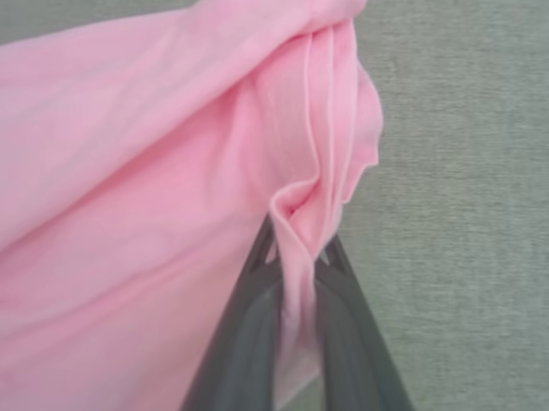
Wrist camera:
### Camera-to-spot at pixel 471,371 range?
0.122 m

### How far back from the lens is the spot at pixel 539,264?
0.126 m

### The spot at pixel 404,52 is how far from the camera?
0.138 m

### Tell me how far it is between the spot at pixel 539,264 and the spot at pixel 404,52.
0.089 m

